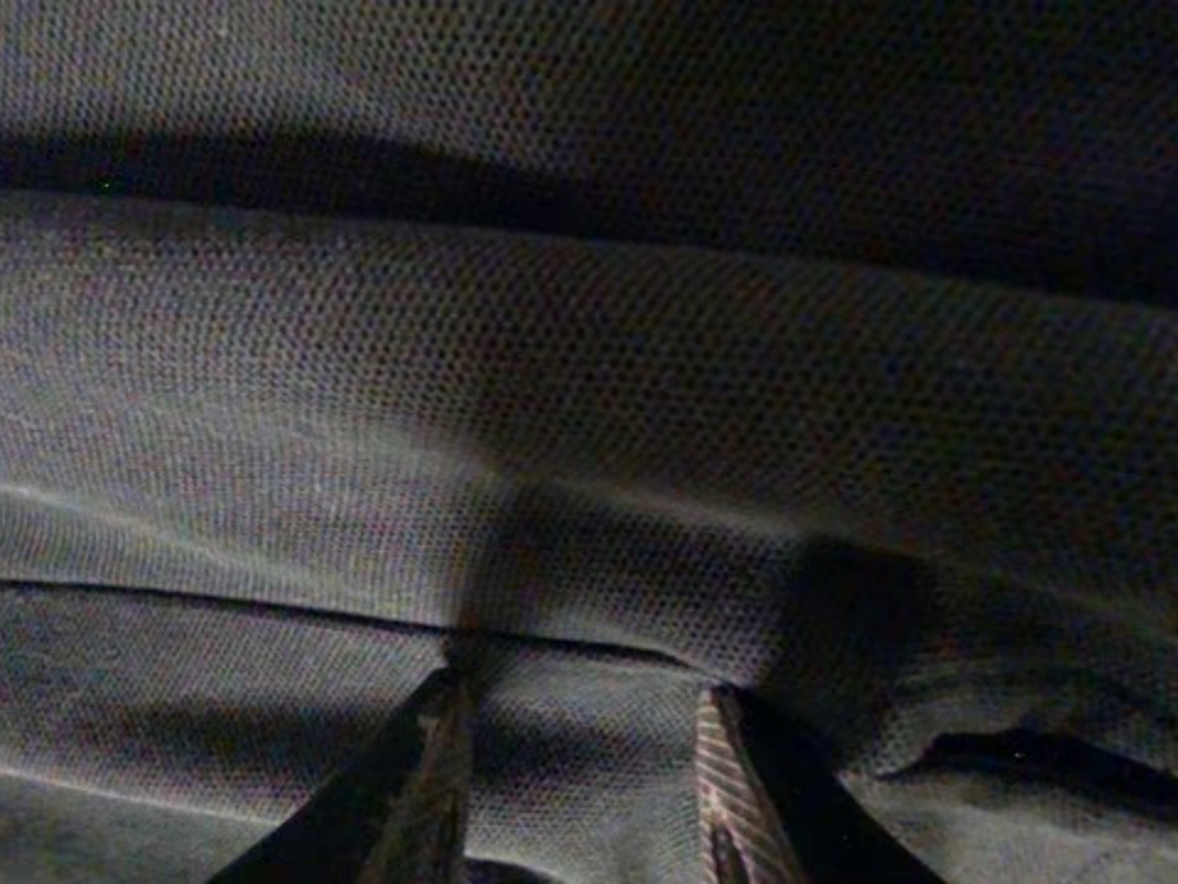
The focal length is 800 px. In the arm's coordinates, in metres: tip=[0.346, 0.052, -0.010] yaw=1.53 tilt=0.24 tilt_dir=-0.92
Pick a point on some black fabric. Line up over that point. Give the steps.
Black fabric: at (769, 347)
Going straight down, the gripper lands at: (587, 730)
Error right in the picture ≈ 0.015 m
Error up in the picture ≈ 0.054 m
Picture right, in the arm's axes = (cos(yaw), sin(yaw)) = (cos(1.53), sin(1.53)) = (0.041, 0.999)
Picture up, in the arm's axes = (-sin(yaw), cos(yaw)) = (-0.999, 0.041)
Move = error right * picture right + error up * picture up = 0.015 * (0.041, 0.999) + 0.054 * (-0.999, 0.041) = (-0.053, 0.017) m
Target = tip + move = (0.346, 0.052) + (-0.053, 0.017) = (0.293, 0.069) m
Distance to move = sqrt((-0.053)^2 + 0.017^2) = 0.056 m
Already lined up (within 0.02 m)? 0.056 >= 0.02, so no
